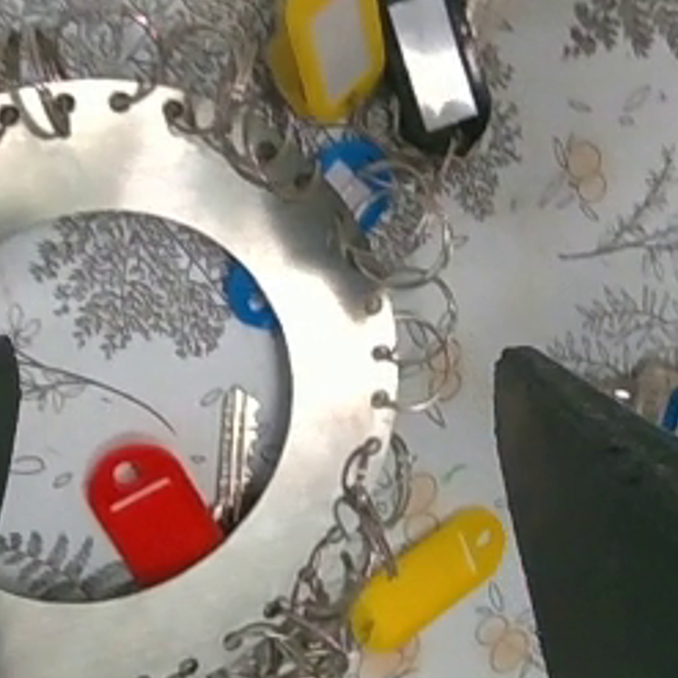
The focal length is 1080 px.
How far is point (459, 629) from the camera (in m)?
0.286
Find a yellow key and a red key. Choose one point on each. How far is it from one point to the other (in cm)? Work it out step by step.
Yellow key: at (457, 555), depth ≈ 27.7 cm
Red key: at (146, 500), depth ≈ 23.9 cm
Difference in the image plane ≈ 7.9 cm
Depth difference = 27.7 − 23.9 = 3.8 cm
Total distance = √(difference in the image plane² + depth difference²) = √(7.9² + 3.8²) = 8.8 cm
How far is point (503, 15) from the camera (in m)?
0.255
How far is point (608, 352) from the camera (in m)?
0.288
